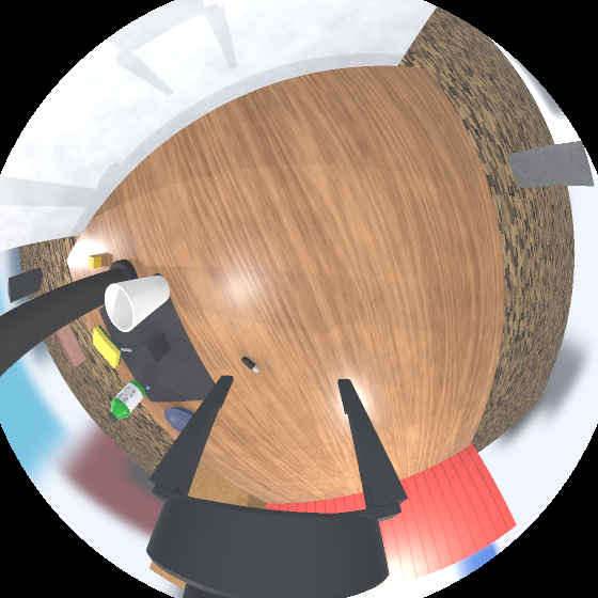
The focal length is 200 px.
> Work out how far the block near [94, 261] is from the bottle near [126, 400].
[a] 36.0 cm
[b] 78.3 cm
[a] 36.0 cm
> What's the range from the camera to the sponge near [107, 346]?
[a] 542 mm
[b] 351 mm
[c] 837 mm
[b] 351 mm
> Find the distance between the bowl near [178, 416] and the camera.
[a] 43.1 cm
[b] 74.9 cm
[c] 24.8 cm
[a] 43.1 cm
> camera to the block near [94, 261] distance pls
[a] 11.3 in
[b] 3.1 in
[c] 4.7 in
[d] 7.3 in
[a] 11.3 in
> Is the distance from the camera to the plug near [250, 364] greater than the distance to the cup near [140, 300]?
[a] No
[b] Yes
[b] Yes
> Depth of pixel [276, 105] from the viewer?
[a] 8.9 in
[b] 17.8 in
[a] 8.9 in
